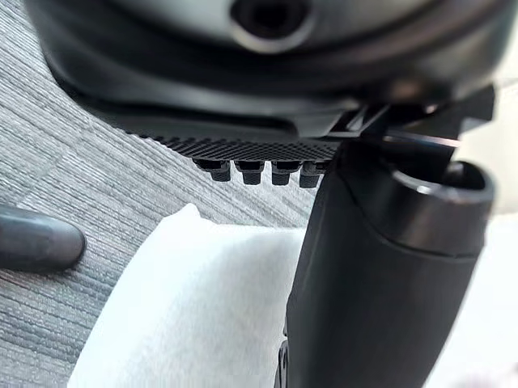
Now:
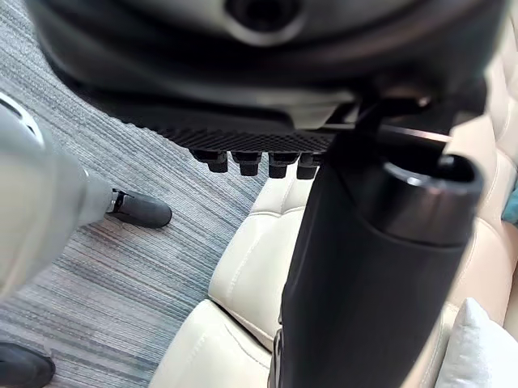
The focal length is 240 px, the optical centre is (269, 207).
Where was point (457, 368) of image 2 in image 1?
out of view
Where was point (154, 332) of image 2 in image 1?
out of view
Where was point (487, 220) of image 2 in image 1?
out of view
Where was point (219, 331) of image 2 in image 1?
out of view
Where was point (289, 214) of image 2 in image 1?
hidden
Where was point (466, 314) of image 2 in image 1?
out of view
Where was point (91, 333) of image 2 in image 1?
out of view
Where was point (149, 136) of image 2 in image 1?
hidden
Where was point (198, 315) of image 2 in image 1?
out of view
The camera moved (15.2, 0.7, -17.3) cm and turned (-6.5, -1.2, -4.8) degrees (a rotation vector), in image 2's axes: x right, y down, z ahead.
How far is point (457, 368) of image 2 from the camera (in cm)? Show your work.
Match in image 1: out of view, so can't triangulate
Depth: about 36.5 cm
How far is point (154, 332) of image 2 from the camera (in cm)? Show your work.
Match in image 1: out of view, so can't triangulate
Depth: about 54.6 cm
